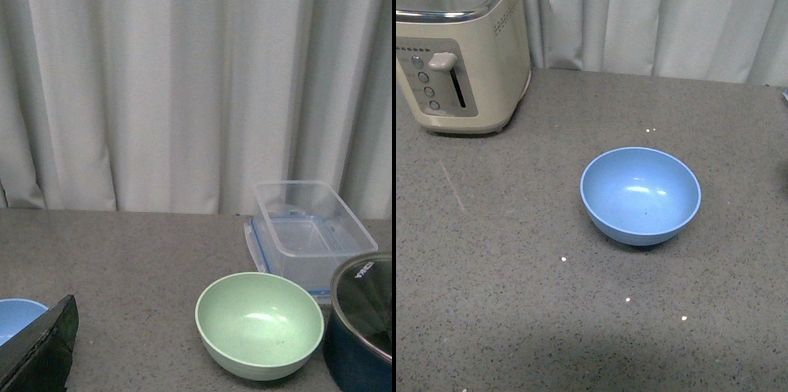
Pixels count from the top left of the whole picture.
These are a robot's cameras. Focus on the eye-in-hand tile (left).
Could you work out the full three-part move from my fingertips to the green bowl at pixel <260, 325> in centimetres? Leave out the unit. Count right and down and forward as positive.
(6.8, 25.6, 24.2)
